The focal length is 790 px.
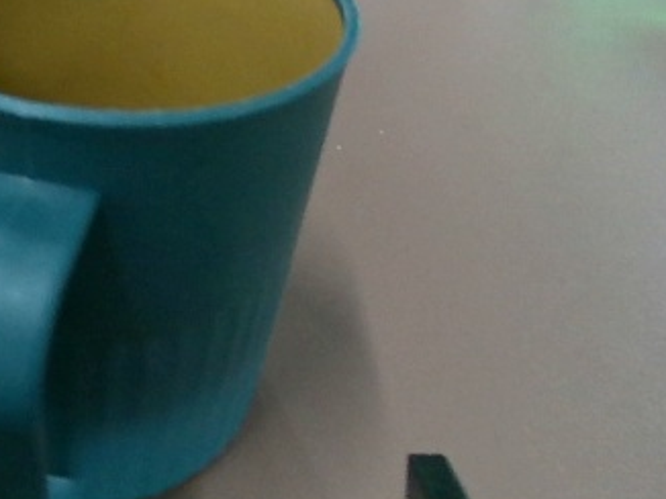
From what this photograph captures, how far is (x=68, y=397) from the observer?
125mm

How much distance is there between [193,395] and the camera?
141 millimetres

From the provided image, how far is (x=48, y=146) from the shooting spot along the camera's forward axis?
0.093m

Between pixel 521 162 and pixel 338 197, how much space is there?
78mm

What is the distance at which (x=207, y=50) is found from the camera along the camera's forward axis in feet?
0.530

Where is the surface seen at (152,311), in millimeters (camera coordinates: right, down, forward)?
(-27, 9, 118)

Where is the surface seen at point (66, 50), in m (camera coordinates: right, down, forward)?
(-0.057, -0.042, 0.160)

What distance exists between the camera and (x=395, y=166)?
0.882 feet

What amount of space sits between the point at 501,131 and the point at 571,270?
75mm

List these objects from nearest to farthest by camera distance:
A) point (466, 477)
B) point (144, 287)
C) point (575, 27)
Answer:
point (144, 287) < point (466, 477) < point (575, 27)

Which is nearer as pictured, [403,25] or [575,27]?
[403,25]

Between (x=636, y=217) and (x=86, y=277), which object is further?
(x=636, y=217)

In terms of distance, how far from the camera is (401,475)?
18.0 centimetres

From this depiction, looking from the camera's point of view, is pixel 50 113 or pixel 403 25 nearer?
pixel 50 113

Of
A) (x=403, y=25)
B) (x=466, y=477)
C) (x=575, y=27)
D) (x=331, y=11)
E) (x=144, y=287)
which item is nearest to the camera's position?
(x=144, y=287)

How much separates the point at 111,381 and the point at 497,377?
113 millimetres

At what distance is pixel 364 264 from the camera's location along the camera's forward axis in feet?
0.750

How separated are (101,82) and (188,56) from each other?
2.1 cm

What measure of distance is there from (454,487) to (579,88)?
243mm

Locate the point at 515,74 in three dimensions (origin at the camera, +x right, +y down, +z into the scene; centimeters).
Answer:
(7.7, -7.5, 34.2)

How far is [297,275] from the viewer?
21.9 centimetres

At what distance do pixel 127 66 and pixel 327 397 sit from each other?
0.089m

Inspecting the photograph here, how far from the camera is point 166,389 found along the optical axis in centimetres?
13.4
